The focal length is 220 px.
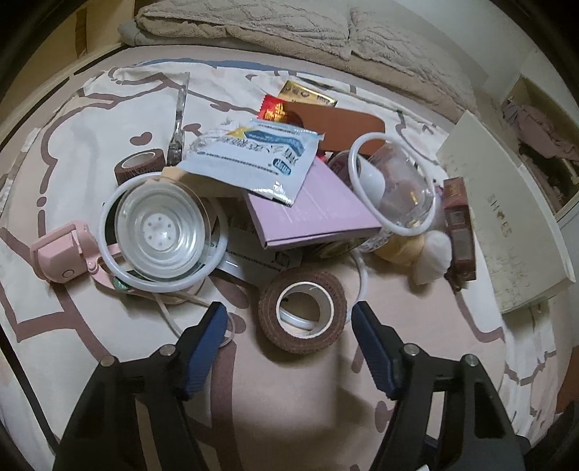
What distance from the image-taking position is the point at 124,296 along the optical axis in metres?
0.106

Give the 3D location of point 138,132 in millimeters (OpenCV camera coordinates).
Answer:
(-159, -124, 172)

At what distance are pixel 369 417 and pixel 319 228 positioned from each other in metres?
0.120

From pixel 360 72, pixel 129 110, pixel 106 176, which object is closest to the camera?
pixel 106 176

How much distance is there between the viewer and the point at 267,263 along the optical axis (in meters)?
0.137

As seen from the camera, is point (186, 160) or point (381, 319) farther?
point (381, 319)

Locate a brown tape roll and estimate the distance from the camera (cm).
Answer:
(302, 313), 13.2 cm

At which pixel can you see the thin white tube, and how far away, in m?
(362,283), 0.151 m

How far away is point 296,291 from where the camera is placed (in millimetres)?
127

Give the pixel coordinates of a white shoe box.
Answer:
(507, 217)

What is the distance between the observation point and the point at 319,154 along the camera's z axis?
16.0 centimetres

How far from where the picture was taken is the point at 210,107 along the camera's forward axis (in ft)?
0.700

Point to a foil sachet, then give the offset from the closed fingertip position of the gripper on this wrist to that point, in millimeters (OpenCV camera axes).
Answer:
(253, 156), offset (-19, -85, -17)

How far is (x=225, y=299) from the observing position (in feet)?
0.407

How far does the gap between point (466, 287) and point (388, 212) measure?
0.135 meters

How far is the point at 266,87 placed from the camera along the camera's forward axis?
0.267 m

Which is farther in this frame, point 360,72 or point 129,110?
point 360,72

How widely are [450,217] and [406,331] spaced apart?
0.096 meters

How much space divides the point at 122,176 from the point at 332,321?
16.6cm

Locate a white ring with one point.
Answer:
(224, 232)

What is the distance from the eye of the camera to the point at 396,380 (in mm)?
60

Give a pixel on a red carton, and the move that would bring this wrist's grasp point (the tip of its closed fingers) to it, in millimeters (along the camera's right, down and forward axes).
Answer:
(460, 232), offset (143, -48, 12)

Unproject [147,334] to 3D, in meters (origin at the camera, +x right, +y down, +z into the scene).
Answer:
(-0.079, 0.048, 0.101)
